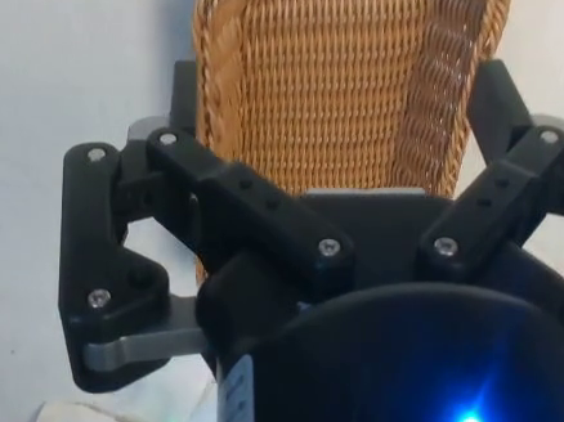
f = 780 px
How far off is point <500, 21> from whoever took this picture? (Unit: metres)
0.491 metres from the camera.

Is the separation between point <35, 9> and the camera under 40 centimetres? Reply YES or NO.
NO.

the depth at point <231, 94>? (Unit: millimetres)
About 541 millimetres.

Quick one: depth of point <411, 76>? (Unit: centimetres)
Its depth is about 57.5 centimetres.

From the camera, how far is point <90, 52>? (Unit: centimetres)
Depth: 53.7 centimetres.

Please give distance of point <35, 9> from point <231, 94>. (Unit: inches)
They're about 5.6 inches apart.

